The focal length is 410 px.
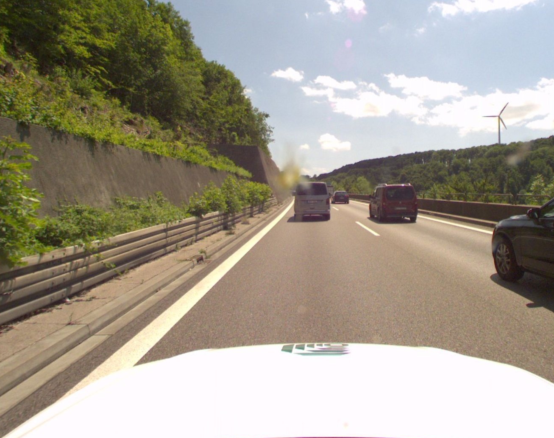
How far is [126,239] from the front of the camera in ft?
24.4

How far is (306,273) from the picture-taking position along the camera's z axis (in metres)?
7.59

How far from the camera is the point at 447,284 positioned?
20.9 ft

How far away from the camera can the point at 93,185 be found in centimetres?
1006

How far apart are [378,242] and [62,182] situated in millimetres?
8067

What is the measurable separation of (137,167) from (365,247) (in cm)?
734

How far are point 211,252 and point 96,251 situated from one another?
4.36 meters

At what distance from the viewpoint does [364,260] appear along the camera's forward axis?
8.82m

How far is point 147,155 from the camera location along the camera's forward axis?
46.8 ft

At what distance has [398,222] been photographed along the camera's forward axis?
18705 mm

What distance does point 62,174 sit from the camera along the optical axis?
8945 mm

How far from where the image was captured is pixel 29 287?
4.92 m

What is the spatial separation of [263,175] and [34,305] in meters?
35.3

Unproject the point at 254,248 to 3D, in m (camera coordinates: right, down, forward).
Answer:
(-0.56, 0.75, 11.15)

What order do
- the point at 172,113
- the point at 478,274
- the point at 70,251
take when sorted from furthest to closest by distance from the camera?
the point at 172,113 > the point at 478,274 > the point at 70,251

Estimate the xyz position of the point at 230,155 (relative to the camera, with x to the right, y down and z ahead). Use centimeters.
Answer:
(-428, -603, 3930)

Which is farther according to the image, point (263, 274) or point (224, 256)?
point (224, 256)

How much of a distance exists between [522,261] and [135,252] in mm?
6491

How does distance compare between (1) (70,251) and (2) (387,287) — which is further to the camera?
(2) (387,287)

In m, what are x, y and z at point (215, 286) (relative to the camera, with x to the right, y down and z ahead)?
(-0.98, 1.07, 6.92)

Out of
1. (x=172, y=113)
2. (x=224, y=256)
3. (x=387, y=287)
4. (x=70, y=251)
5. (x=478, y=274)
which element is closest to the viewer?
(x=70, y=251)

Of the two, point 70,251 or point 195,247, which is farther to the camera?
point 195,247

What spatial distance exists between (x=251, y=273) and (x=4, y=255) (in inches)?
164
